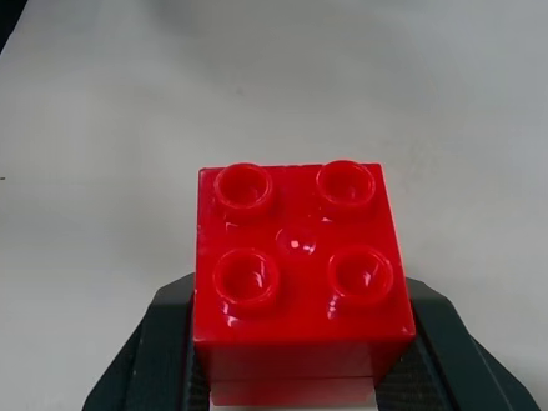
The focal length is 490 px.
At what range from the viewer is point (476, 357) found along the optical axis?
0.220 feet

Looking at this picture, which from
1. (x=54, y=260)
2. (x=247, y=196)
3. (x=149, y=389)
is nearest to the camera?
(x=149, y=389)

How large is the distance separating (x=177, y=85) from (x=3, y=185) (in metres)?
0.06

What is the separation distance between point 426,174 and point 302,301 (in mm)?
75

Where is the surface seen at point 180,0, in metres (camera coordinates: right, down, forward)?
(-0.034, -0.073, 0.180)

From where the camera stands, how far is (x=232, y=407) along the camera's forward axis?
94 millimetres

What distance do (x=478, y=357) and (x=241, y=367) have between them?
34mm

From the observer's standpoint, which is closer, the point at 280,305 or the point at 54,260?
the point at 280,305

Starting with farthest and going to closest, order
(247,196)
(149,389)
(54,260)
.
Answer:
1. (54,260)
2. (247,196)
3. (149,389)

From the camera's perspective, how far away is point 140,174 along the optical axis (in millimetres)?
131

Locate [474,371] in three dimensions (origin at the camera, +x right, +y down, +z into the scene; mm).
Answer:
(26, 22, 65)

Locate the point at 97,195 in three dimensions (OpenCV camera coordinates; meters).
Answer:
(-0.046, -0.003, 0.126)

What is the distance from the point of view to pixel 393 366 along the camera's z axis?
3.04 inches

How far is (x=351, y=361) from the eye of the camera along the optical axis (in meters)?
0.07

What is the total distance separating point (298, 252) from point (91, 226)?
66 mm

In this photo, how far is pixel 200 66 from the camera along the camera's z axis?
15.8 cm

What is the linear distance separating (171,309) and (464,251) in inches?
2.96

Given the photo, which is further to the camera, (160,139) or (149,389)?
(160,139)

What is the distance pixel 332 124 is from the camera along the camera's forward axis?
144mm

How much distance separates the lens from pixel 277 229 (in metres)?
0.08

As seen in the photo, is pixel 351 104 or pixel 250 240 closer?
pixel 250 240

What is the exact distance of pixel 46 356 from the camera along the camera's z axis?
10.1cm

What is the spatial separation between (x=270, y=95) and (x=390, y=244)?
0.281ft
